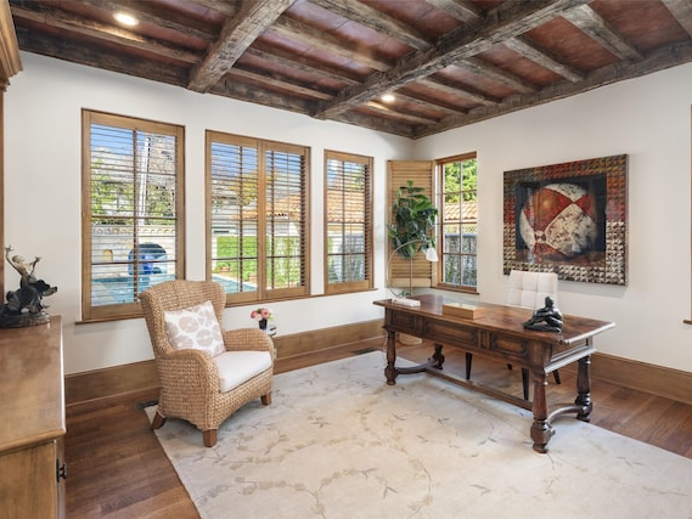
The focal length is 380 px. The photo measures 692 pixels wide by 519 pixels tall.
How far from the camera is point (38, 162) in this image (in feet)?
9.97

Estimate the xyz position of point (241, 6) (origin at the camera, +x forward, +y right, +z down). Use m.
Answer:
(2.51, -0.67, -1.64)

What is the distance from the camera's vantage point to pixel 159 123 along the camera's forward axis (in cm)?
357

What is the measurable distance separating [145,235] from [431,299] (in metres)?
2.72

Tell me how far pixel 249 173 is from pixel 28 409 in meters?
3.19

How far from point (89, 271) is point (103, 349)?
0.67 meters

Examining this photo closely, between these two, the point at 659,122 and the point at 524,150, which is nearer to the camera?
the point at 659,122

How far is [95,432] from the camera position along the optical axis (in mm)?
2775

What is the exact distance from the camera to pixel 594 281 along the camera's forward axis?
362cm

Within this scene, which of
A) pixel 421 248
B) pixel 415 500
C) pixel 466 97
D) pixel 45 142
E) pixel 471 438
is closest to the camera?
pixel 415 500

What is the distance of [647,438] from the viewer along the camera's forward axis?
2.55 m

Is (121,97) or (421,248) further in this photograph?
(421,248)

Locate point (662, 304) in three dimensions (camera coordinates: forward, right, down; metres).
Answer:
(3.23, 2.73, 0.39)

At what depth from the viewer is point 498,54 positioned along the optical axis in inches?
129

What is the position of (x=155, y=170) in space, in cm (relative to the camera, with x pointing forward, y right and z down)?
(355, -173, -81)

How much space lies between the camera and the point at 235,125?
399 cm

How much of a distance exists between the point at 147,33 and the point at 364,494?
3505 mm

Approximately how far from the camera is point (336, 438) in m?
2.62

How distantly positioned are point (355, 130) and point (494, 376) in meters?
3.32

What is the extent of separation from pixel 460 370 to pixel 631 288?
1739mm

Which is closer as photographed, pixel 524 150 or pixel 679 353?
pixel 679 353

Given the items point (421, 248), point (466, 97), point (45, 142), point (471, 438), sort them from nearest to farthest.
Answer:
point (471, 438) < point (45, 142) < point (466, 97) < point (421, 248)

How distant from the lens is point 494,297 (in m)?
4.50
